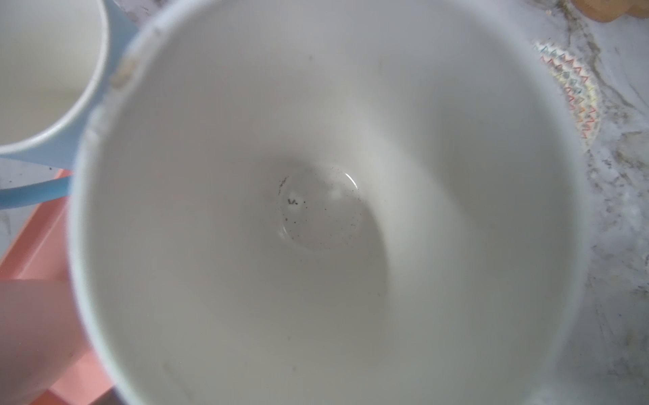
[request] I need the depth offset of point (60,210) relative to point (79,323), please. Reply in plain English.
[reply] 1.1 inches.
[request] camera to point (105,38) longer than camera to point (526,27)? Answer yes or no.
[reply] no
[request] When you look at this photo, can you tell me which of the two, point (50,33) or point (56,192), is positioned farther away from the camera that took it? Reply in plain English.
[reply] Point (56,192) is further.
[request] Work out how far point (566,24) is from the camera's viewpoint. Reply in plain English.
[reply] I'd say 8.1 inches.
